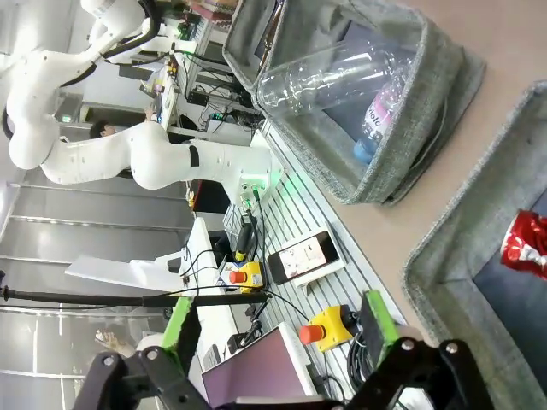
What's the camera's distance to the red can seen at (528, 243) in centimetres? Reply in plain English.
About 18.0 centimetres.
Please give distance of the point at (45, 42) from the point at (297, 22). (in centimetres) Reply in plain English.
Around 446.4 centimetres, point to point.
How far away from the viewer does the point at (185, 208) sit in centimetres? Reply in plain English.
Roughly 444.6 centimetres from the viewpoint.
how far between the red can seen at (528, 243) and the point at (485, 361)
(in centimetres) Reply in plain English.
Approximately 12.1 centimetres.
Tell me the distance between the camera and the point at (297, 22). (in centimetres) Reply in plain English.
I'd estimate 42.6 centimetres.
nearer the camera? the point at (430, 268) or the point at (45, 42)
Reply in plain English.
Looks like the point at (430, 268).
